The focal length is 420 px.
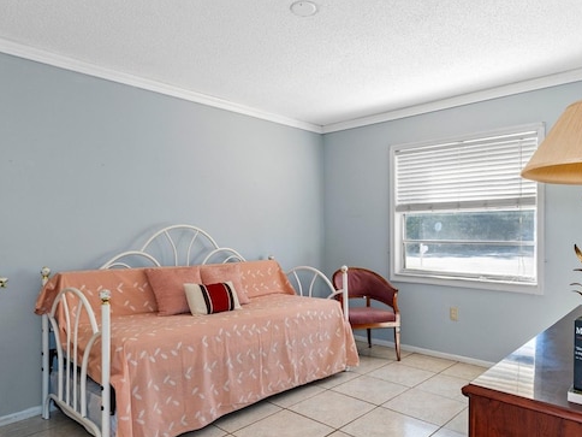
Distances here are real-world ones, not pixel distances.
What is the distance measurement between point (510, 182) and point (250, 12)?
97.5 inches

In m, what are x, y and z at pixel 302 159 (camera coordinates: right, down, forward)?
(0.14, -0.65, 4.69)

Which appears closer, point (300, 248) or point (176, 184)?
point (176, 184)

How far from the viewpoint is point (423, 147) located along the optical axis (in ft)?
13.1

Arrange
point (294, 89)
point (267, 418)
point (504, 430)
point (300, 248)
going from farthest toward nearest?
point (300, 248), point (294, 89), point (267, 418), point (504, 430)

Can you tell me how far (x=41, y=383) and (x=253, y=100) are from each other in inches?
106

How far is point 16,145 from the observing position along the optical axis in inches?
113

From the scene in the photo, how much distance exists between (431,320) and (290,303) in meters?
1.47

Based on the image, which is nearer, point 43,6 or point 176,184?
point 43,6

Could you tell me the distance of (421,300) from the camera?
13.1ft

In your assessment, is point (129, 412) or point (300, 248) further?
point (300, 248)

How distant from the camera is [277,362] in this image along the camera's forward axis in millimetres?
3001

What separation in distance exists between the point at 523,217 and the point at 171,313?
2868 millimetres

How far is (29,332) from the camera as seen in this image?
9.57 feet

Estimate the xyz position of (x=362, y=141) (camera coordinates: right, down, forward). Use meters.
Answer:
(0.78, -0.83, 4.51)

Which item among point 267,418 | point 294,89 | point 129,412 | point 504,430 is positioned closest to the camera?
point 504,430

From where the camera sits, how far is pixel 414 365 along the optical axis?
3.66m

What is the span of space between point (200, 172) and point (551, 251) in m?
2.97

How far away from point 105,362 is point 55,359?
36.5 inches

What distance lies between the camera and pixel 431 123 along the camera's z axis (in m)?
3.93

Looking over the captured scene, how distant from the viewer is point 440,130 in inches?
152

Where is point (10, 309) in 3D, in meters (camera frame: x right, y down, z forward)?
(-1.76, 0.58, 2.84)

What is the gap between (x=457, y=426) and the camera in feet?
8.31
